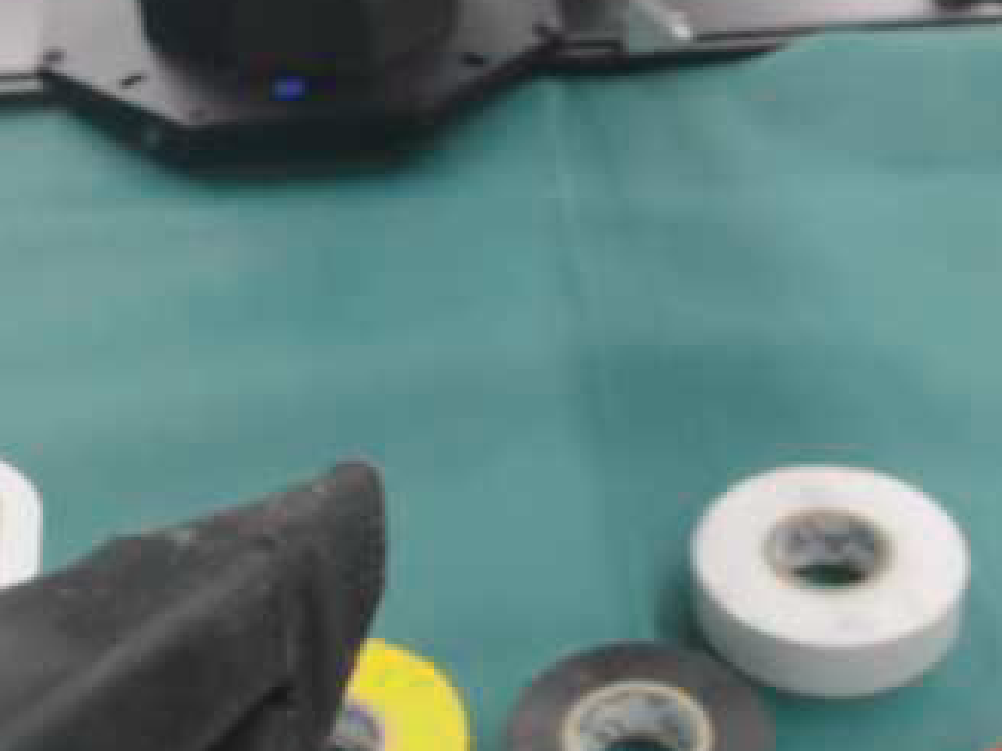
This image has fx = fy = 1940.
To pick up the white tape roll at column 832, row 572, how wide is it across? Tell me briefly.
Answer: Best guess: 7.4 cm.
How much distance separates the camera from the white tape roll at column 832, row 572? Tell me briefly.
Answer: 56.0 cm from the camera.
